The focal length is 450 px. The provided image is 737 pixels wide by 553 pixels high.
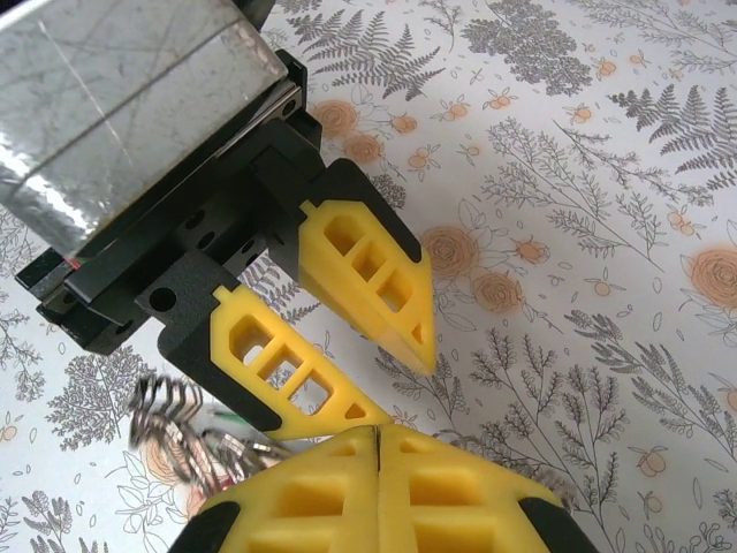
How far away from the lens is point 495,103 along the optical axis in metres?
0.35

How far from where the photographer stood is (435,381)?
0.26 m

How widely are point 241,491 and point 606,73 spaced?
413 mm

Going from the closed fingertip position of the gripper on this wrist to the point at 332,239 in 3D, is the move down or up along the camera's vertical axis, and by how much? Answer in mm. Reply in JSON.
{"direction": "up", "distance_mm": 47}

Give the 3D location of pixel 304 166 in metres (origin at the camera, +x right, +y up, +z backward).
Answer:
(-0.019, 0.032, -0.130)

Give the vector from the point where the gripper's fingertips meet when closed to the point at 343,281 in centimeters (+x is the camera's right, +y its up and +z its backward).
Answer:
(-1.0, 3.4, -4.3)

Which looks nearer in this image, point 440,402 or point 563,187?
point 440,402

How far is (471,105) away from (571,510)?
0.934 ft

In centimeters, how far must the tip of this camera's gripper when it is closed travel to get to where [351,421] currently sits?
3.4

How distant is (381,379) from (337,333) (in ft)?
0.13

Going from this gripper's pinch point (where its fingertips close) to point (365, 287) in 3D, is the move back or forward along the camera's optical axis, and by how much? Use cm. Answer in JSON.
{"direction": "forward", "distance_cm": 4.1}

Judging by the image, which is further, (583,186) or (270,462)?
(583,186)

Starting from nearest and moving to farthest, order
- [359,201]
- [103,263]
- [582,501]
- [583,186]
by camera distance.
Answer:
[103,263]
[359,201]
[582,501]
[583,186]

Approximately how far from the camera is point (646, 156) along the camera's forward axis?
1.055ft

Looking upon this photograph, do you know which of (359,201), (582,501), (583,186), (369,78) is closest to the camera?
(359,201)

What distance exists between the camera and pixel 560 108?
347 millimetres

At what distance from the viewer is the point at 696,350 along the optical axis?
0.839 ft

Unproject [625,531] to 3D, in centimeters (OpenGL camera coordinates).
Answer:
(12.4, -12.5, -21.7)

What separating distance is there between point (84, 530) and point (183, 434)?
65 mm

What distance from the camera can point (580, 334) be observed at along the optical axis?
26.4cm

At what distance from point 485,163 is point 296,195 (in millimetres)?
231

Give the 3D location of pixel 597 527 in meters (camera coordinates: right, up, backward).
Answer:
(0.111, -0.124, -0.219)

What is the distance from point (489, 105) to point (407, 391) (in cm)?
23.4

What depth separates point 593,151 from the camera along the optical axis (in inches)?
12.83

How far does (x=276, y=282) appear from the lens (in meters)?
0.29

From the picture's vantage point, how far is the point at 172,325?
0.11 metres

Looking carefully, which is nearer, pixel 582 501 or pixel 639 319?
pixel 582 501
